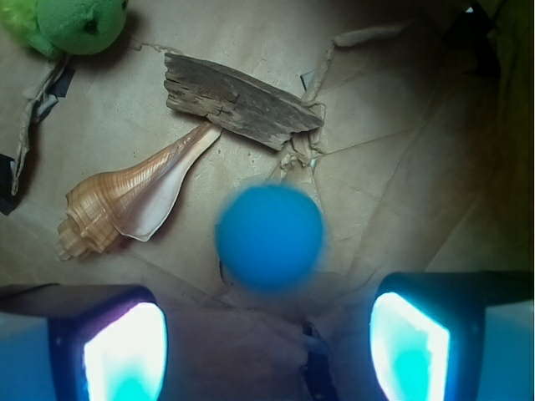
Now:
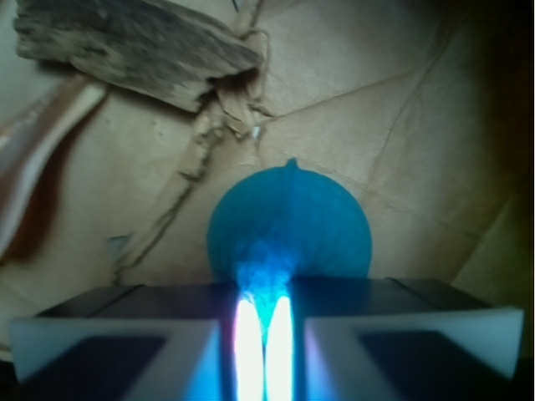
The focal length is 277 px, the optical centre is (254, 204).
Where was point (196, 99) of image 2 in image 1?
[282, 144]
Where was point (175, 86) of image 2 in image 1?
[271, 136]
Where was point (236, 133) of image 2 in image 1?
[302, 163]
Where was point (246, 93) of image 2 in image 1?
[308, 139]
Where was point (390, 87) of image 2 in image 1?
[398, 138]
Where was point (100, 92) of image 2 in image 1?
[218, 134]
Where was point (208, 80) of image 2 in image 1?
[290, 133]
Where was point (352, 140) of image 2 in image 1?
[372, 170]
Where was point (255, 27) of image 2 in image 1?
[317, 101]
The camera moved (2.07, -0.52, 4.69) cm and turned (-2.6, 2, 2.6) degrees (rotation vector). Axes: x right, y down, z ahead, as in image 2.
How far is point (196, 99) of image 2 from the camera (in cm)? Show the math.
In image 1: (282, 144)
Lens distortion: small
With the camera's turn undone = (282, 144) rotated by (2.6, -2, -2.6) degrees = (269, 130)
Shift in x = 269 − 196 = 73 px
Pixels from centre = 269 − 254 = 15 px
Depth = (focal length × move right − pixels from centre × move ahead) / shift = (277 × 2.07 − 15 × 4.69) / 73 = (573.39 − 70.35) / 73 = 503.04 / 73 = 6.9 cm
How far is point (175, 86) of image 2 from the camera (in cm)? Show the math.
In image 1: (271, 136)
Lens distortion: small
With the camera's turn undone = (271, 136) rotated by (2.6, -2, -2.6) degrees = (258, 122)
Shift in x = 258 − 175 = 83 px
Pixels from centre = 258 − 254 = 4 px
Depth = (focal length × move right − pixels from centre × move ahead) / shift = (277 × 2.07 − 4 × 4.69) / 83 = (573.39 − 18.76) / 83 = 554.63 / 83 = 6.7 cm
